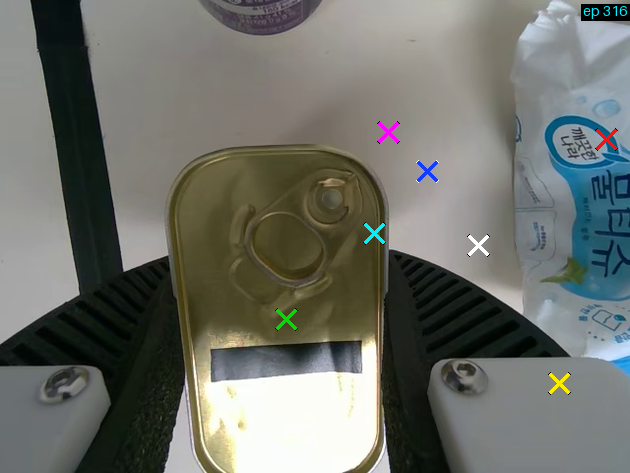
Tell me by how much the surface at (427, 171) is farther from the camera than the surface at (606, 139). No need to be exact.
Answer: 2 inches
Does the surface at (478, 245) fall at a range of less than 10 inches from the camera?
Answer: yes
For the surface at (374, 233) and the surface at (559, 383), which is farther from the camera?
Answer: the surface at (374, 233)
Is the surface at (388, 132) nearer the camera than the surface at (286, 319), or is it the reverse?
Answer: the surface at (286, 319)
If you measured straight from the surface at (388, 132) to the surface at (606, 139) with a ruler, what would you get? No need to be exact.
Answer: 3 inches
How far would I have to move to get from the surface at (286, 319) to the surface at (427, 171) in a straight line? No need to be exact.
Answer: 4 inches
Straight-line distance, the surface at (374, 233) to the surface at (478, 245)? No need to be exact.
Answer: 4 inches
